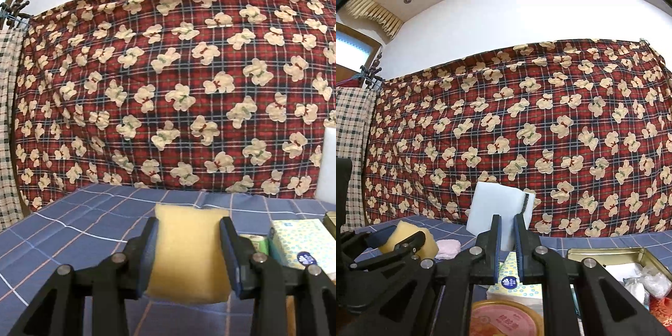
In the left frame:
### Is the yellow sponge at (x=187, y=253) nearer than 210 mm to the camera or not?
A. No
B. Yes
B. Yes

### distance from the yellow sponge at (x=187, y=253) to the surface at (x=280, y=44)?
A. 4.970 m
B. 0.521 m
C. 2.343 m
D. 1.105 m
B. 0.521 m

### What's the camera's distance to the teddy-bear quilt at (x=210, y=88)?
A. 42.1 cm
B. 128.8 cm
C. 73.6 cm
A. 42.1 cm

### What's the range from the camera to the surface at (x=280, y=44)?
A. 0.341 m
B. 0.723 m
A. 0.341 m

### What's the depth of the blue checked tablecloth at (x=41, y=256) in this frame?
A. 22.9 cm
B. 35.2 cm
A. 22.9 cm

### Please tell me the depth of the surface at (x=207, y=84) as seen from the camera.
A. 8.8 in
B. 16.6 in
B. 16.6 in

